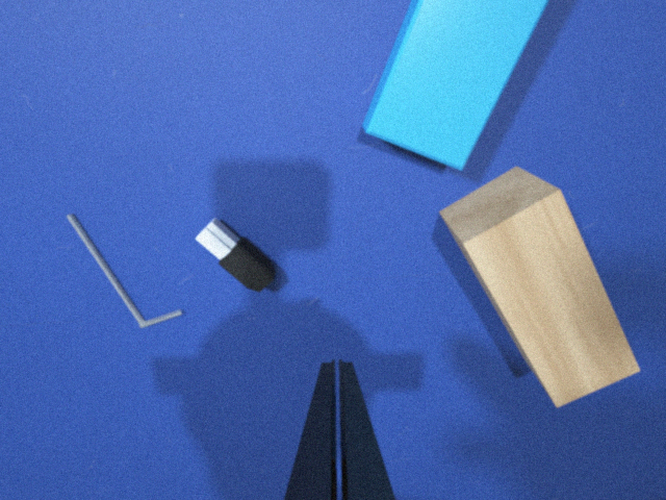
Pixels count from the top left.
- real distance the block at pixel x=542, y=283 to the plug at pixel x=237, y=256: 132 mm.
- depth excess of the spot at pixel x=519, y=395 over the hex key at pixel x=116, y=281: 35 mm.
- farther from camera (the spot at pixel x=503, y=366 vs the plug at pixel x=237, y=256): The spot at pixel x=503, y=366.
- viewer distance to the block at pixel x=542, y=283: 168 mm.
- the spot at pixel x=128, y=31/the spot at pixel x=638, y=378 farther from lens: The spot at pixel x=638, y=378.
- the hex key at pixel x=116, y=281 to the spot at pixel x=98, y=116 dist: 80 mm.
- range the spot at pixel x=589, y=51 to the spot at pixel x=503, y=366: 161 mm.
